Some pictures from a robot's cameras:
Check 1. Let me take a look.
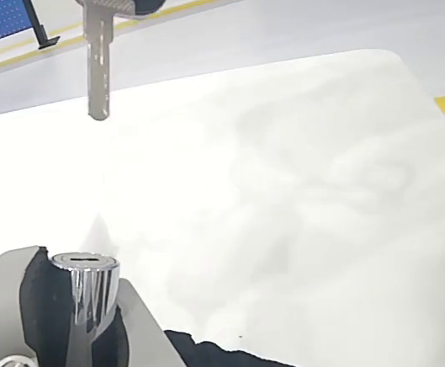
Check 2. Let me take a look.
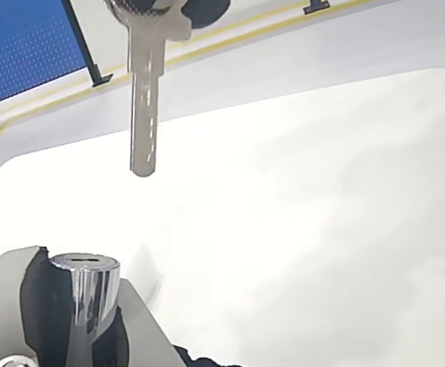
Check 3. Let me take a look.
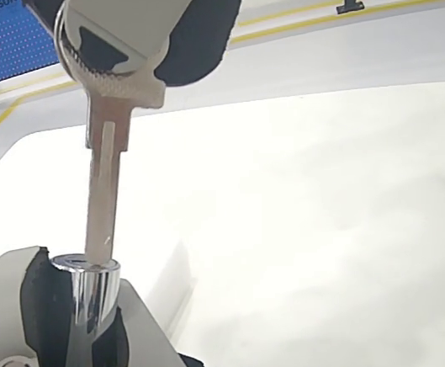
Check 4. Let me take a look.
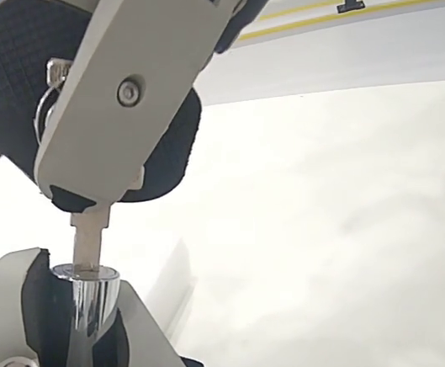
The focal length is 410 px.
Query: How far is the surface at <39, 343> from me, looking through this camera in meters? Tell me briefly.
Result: 0.084 metres.
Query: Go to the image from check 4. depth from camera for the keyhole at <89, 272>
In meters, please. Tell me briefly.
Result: Depth: 0.098 metres.
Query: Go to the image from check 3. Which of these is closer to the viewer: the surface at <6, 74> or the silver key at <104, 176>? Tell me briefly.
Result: Should be the silver key at <104, 176>.
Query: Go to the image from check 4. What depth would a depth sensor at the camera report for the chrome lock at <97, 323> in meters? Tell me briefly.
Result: That's 0.092 metres.
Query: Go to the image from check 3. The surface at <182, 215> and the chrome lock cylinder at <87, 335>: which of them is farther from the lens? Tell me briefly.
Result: That's the surface at <182, 215>.
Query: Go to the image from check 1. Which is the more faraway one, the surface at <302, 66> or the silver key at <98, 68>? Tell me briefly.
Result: The surface at <302, 66> is the farther one.
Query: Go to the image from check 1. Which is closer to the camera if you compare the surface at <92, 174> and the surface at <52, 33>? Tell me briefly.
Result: The closer one is the surface at <92, 174>.
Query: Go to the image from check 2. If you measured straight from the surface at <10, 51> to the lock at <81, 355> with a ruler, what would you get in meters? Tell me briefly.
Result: I'd say 3.379 metres.
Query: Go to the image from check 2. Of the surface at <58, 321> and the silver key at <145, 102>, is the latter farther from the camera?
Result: Yes.
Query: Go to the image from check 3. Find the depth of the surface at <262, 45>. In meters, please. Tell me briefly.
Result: I'd estimate 2.684 metres.
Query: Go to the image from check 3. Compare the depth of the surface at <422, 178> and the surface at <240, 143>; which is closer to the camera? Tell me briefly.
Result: Pretty sure it's the surface at <422, 178>.
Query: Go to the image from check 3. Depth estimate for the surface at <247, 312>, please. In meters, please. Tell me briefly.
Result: Approximately 0.276 metres.
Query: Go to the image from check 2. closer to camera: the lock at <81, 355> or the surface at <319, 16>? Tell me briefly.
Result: The lock at <81, 355> is nearer the lens.
